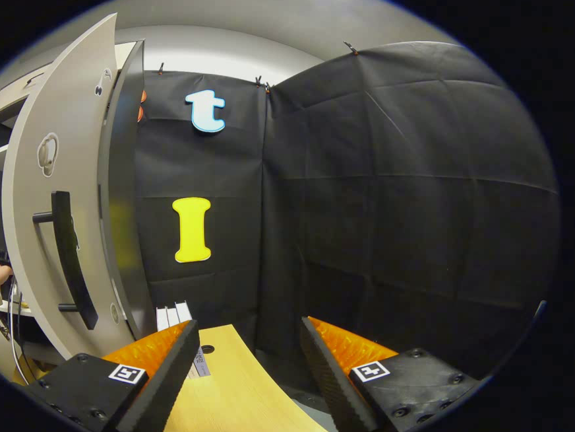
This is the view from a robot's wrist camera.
camera-to-point (246, 154) distance:
42.7 inches
line length point (177, 253) to point (328, 251):
26.6 inches
est. distance point (83, 150) to point (273, 248):
39.2 inches
front-most of point (254, 350), point (328, 251):
point (328, 251)
point (273, 248) depth:
43.6 inches
point (235, 322) camera range:
43.4 inches
